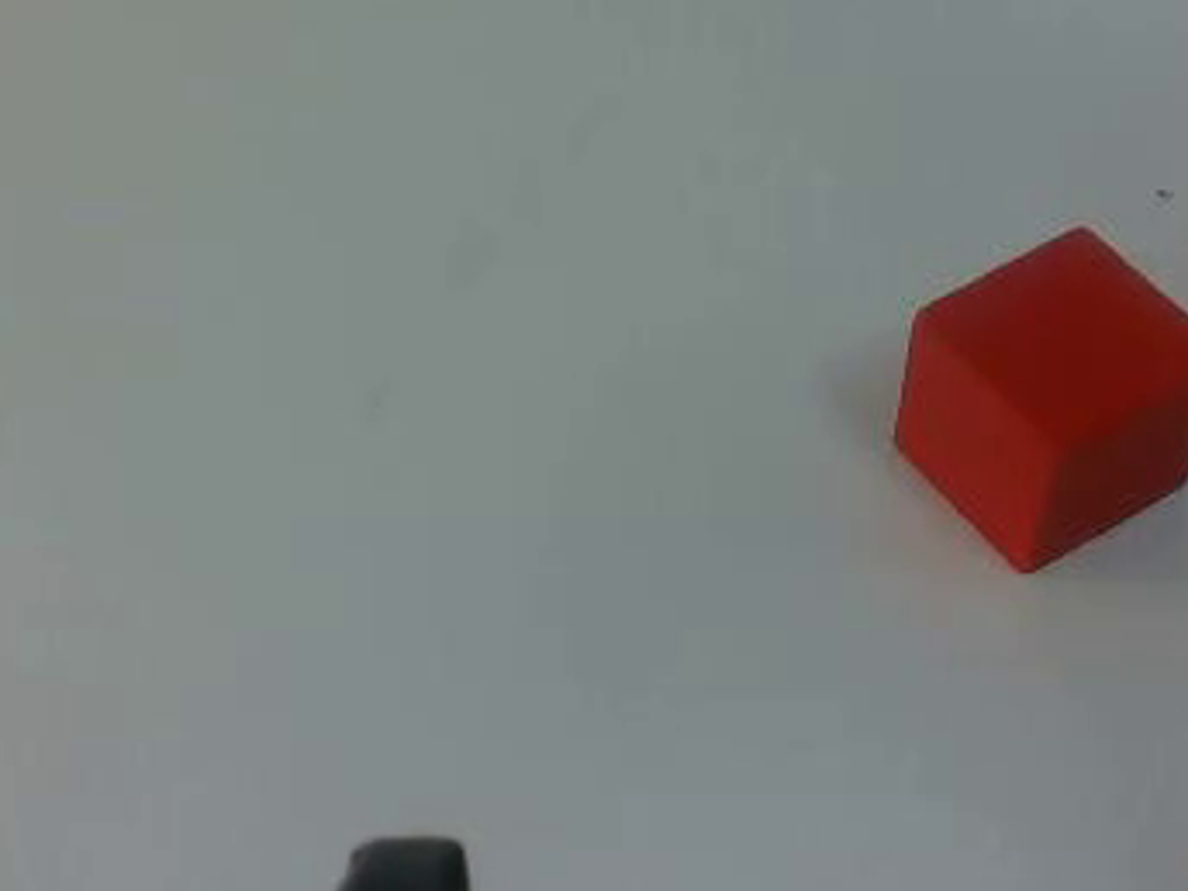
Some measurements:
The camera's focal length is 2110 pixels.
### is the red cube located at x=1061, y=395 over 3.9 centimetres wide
yep

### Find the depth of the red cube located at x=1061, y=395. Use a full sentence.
The red cube located at x=1061, y=395 appears at a camera distance of 45 centimetres.

